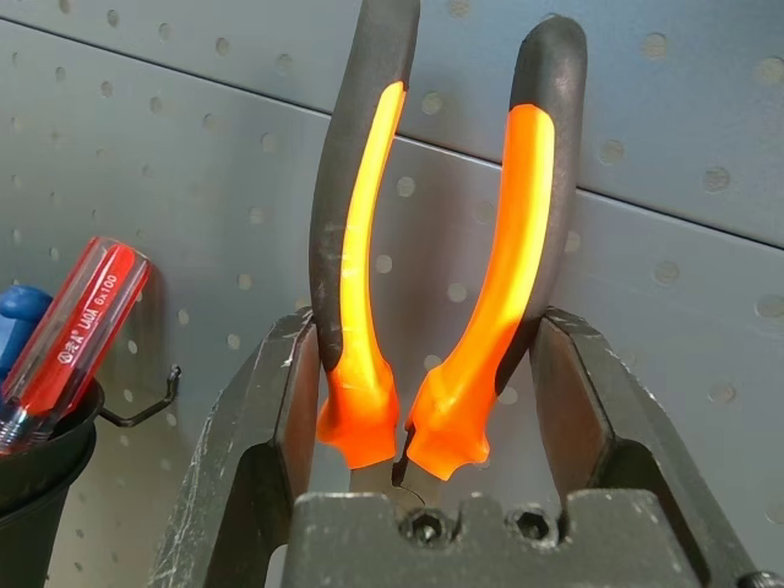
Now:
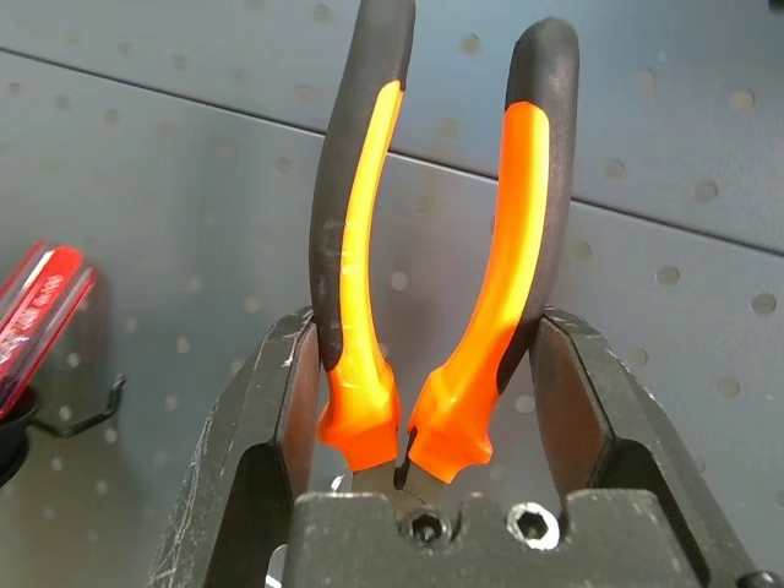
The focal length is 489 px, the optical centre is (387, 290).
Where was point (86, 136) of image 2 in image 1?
[131, 125]
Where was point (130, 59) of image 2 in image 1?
[171, 43]
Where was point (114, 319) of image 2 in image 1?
[168, 310]
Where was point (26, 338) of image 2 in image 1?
[88, 338]
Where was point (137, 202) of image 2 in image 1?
[185, 195]
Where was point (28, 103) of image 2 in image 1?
[75, 91]
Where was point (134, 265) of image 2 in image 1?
[184, 257]
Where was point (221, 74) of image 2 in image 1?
[264, 58]
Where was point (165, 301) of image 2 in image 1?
[217, 295]
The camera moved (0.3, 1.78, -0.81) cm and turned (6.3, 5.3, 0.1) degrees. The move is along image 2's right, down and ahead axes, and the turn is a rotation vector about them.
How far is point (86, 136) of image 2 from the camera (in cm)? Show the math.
Match in image 1: (131, 125)
Lens distortion: small
Corrected for the turn = (131, 125) rotated by (-6.3, -5.3, -0.1) degrees = (79, 176)
Shift in y = 176 − 136 = 40 px
Pixels from centre = 176 − 290 = -114 px
Depth = (focal length × move down − pixels from centre × move ahead) / shift = (489 × 1.78 − (-114) × (-0.81)) / 40 = (870.42 − 92.34) / 40 = 778.08 / 40 = 19.5 cm
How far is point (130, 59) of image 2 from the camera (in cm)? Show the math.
Match in image 1: (171, 43)
Lens distortion: small
Corrected for the turn = (171, 43) rotated by (-6.3, -5.3, -0.1) degrees = (126, 98)
Shift in y = 98 − 59 = 39 px
Pixels from centre = 98 − 290 = -192 px
Depth = (focal length × move down − pixels from centre × move ahead) / shift = (489 × 1.78 − (-192) × (-0.81)) / 39 = (870.42 − 155.52) / 39 = 714.9 / 39 = 18.3 cm
